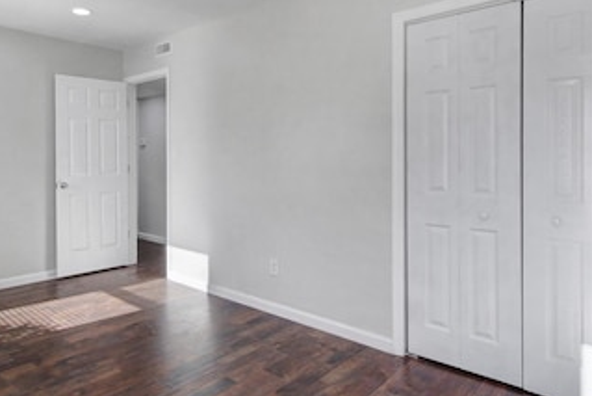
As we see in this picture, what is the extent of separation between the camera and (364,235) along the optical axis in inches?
122

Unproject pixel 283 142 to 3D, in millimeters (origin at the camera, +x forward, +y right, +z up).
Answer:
(3475, -132, 463)

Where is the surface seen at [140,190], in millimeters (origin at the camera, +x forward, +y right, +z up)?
(6969, -2600, 154)

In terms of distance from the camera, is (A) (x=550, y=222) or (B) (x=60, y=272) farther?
(B) (x=60, y=272)

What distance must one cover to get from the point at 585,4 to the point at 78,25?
12.8ft

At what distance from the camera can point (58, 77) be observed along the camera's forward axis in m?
4.20

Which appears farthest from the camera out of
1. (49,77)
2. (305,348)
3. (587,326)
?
(49,77)

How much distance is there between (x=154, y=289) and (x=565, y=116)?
3508 mm

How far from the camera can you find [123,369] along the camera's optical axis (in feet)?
8.63

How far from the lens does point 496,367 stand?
2681mm

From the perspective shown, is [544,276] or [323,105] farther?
[323,105]

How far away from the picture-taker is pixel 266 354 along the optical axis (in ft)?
9.61

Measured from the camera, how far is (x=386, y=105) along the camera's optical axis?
2896 mm

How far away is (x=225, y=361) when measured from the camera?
279 centimetres

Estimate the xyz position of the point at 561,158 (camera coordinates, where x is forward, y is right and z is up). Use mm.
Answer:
(2386, 1311, 219)

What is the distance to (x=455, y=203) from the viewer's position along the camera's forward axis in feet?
8.95

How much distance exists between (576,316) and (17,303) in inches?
157

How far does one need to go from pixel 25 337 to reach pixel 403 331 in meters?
2.58

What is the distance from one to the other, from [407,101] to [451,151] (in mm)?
412

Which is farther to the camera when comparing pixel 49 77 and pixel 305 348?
pixel 49 77

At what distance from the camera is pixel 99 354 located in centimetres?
280

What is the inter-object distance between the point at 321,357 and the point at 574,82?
2078 millimetres

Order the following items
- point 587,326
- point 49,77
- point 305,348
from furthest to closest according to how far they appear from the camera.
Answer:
point 49,77 > point 305,348 > point 587,326
